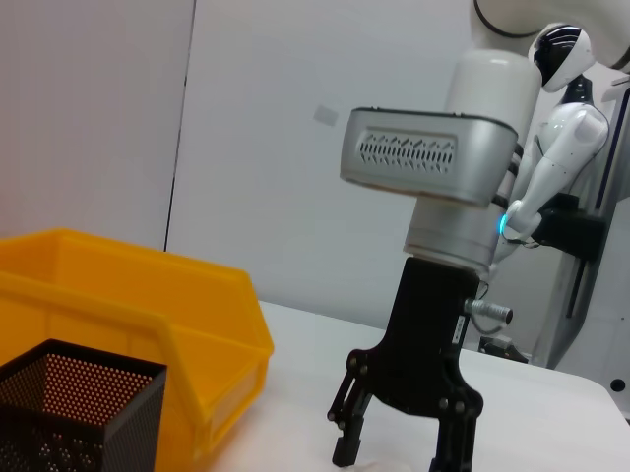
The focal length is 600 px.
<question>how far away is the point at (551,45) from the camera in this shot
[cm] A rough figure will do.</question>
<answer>Roughly 189 centimeters from the viewpoint.</answer>
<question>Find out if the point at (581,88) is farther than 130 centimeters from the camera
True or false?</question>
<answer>true</answer>
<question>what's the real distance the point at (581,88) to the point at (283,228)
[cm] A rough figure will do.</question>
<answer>Looks like 146 centimeters.</answer>
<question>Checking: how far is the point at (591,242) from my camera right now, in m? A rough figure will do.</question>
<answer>1.88 meters or so.</answer>
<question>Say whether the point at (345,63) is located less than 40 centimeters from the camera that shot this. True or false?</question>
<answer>false</answer>
